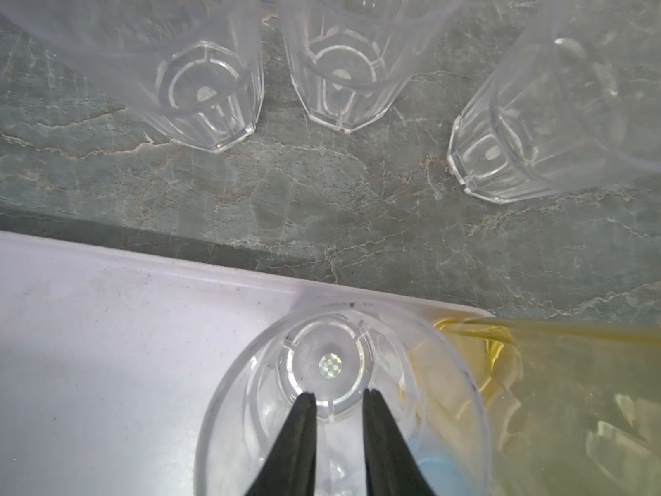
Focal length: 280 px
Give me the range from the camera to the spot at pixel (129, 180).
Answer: Around 6.5 inches
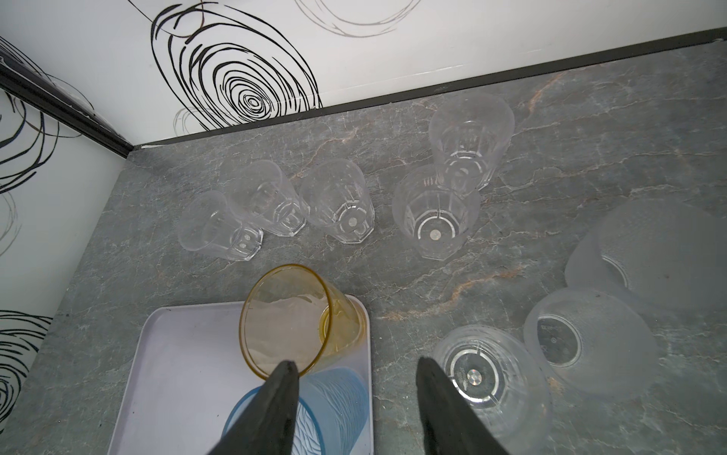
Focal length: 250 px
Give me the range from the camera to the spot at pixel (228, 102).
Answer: Around 21.2 inches
